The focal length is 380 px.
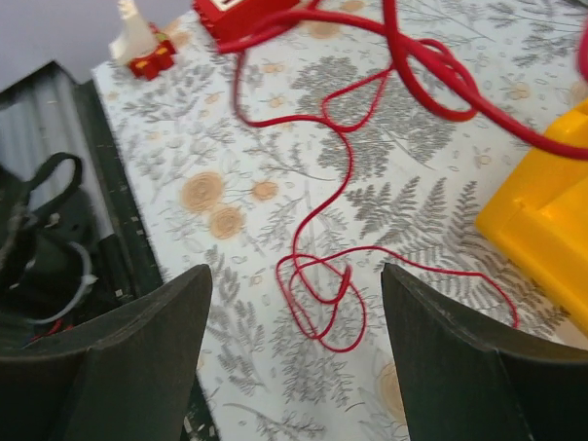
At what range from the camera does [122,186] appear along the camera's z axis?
354 millimetres

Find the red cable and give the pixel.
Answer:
[322,297]

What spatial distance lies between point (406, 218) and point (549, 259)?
0.090 meters

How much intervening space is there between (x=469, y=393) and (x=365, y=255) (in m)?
0.183

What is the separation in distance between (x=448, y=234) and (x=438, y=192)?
0.032 m

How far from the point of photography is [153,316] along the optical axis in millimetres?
92

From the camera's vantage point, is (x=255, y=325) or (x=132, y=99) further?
(x=132, y=99)

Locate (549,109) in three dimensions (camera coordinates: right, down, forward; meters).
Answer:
(0.182, -0.079, 0.268)

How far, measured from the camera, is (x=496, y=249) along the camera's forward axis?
233 mm

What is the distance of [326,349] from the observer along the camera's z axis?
9.16 inches

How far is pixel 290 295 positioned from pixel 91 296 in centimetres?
15.9

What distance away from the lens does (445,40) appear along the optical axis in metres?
0.325

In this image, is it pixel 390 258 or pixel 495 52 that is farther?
pixel 495 52

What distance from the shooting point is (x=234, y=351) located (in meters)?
0.248

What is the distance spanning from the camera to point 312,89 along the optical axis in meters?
0.340

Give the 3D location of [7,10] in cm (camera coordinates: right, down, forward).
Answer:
(-31.1, -22.8, 41.9)

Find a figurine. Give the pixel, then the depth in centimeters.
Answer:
(143, 44), 40.1 centimeters

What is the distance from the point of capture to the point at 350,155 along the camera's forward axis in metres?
0.296

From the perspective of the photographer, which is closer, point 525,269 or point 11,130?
point 525,269
